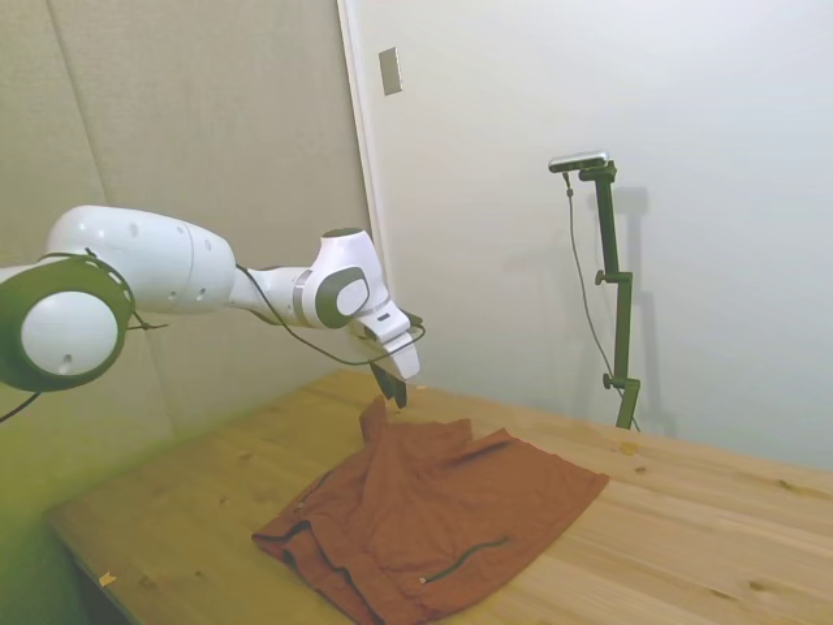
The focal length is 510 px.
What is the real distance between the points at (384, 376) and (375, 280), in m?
0.21
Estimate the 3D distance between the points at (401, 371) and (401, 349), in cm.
3.7
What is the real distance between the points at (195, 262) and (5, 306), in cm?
18.8
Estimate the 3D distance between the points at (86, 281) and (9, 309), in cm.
5.6
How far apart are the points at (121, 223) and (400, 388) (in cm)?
54.6
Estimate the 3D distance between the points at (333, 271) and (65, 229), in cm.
34.8
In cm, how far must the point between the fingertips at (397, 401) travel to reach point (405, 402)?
2.6
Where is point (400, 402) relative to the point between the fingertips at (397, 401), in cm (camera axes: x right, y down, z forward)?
0.6, -0.3, -3.0
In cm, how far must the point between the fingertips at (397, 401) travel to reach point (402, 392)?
4.5
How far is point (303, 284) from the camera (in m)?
0.75
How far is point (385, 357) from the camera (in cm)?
85.9
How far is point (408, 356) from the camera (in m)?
0.83
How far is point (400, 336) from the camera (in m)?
0.83
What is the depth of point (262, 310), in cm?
79.1
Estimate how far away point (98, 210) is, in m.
0.49
